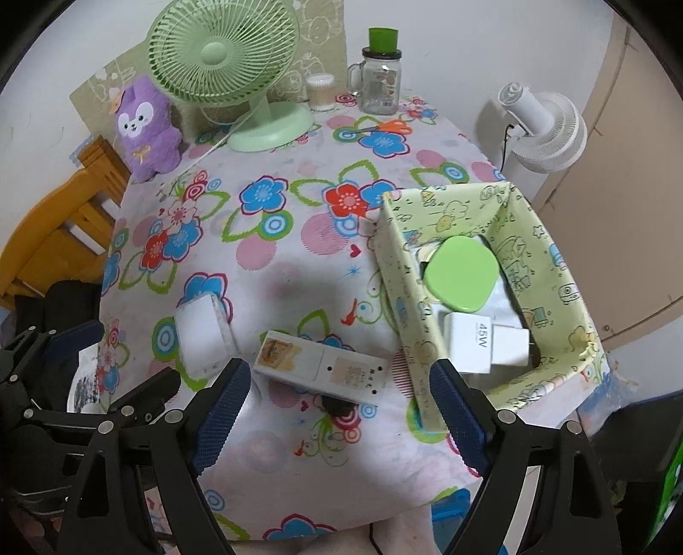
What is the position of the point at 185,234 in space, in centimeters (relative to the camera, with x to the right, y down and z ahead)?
(-23.0, -8.7, 33.8)

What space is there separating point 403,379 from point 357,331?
0.224ft

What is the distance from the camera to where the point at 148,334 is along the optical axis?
0.907 feet

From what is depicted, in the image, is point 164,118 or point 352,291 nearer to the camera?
point 352,291

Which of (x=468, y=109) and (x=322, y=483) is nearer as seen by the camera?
(x=322, y=483)

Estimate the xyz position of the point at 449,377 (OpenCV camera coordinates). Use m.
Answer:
(0.044, 0.034, 0.096)

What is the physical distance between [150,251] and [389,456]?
42.9cm

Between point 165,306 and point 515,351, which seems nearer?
point 515,351

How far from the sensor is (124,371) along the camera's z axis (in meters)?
0.26

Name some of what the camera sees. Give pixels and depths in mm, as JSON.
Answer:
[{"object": "bin", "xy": [401, 273], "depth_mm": 197}]

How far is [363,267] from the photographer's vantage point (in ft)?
0.97

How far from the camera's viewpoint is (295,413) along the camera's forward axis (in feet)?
0.78

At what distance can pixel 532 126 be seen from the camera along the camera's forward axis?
463 millimetres

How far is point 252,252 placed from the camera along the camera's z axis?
1.032ft

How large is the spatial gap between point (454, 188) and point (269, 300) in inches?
8.90

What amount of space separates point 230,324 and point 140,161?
40.9 centimetres

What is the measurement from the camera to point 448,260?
262mm

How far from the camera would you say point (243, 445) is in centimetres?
22.4
